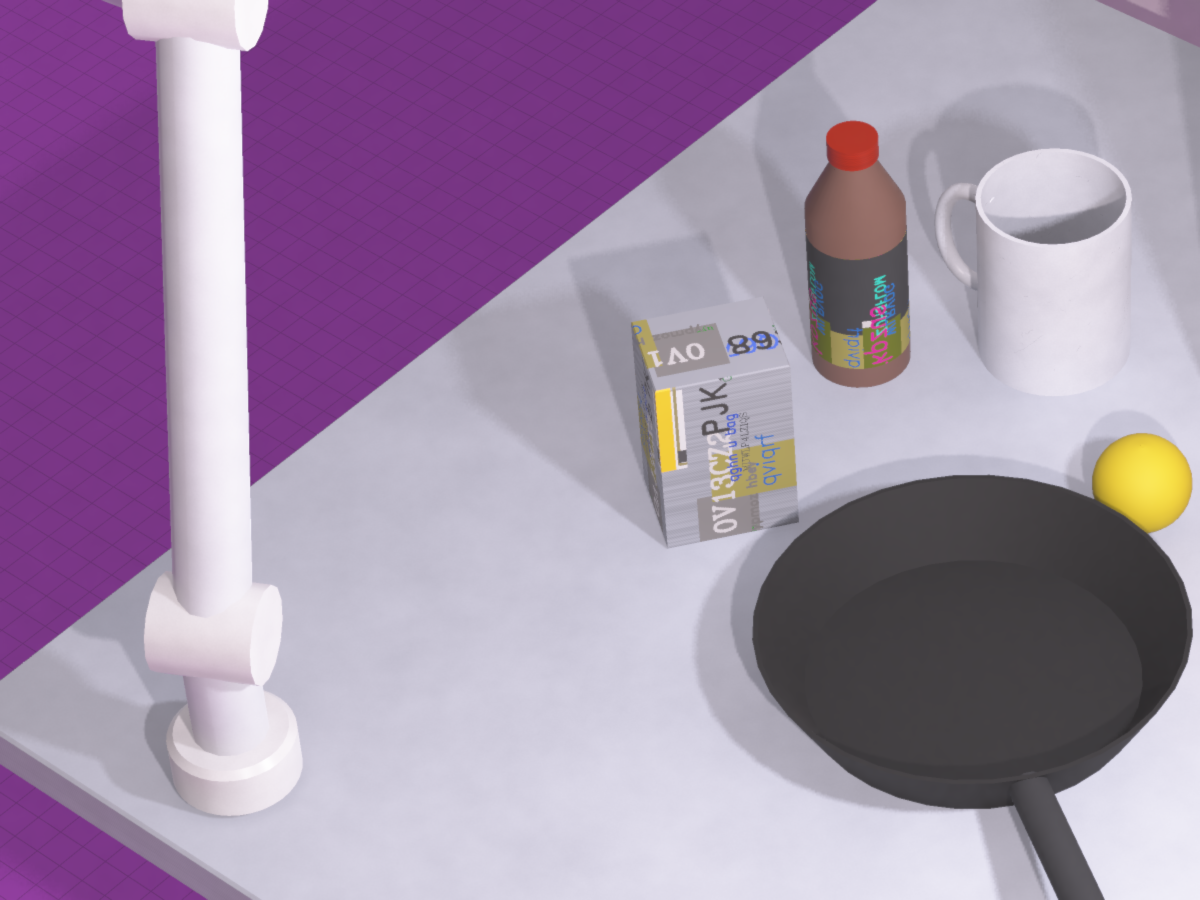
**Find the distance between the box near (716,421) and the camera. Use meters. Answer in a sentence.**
The estimated depth of the box near (716,421) from the camera is 2.7 meters.

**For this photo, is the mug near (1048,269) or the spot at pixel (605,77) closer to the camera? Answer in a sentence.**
Of the mug near (1048,269) and the spot at pixel (605,77), the camera is closer to the mug near (1048,269).

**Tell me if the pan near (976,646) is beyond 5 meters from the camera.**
no

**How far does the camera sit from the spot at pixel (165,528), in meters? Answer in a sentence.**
The z-distance from the camera to the spot at pixel (165,528) is 4.0 meters.

